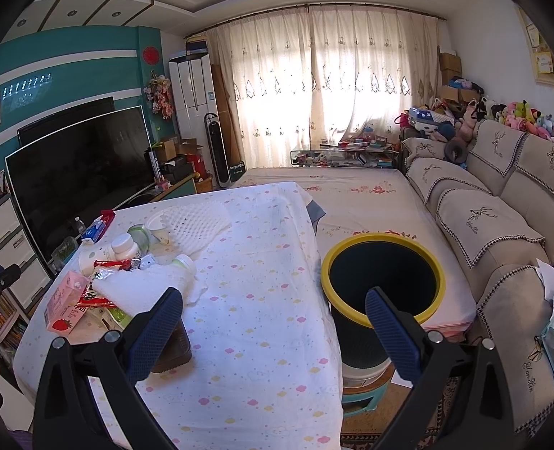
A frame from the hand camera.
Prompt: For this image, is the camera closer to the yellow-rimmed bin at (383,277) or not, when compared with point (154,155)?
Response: Yes

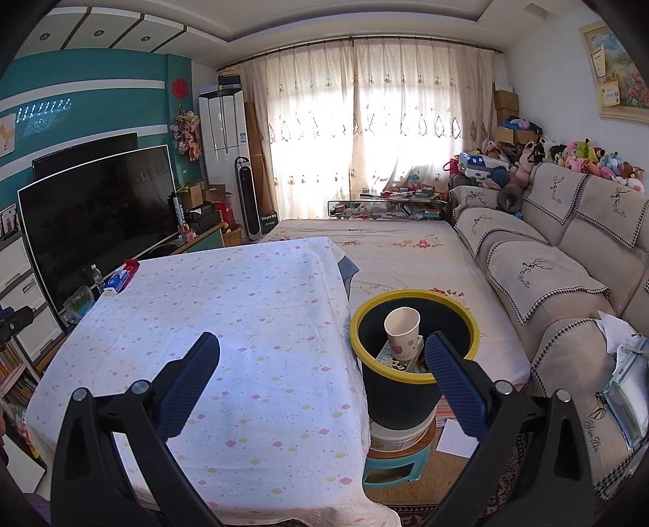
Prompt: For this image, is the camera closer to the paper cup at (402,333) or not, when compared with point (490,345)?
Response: Yes

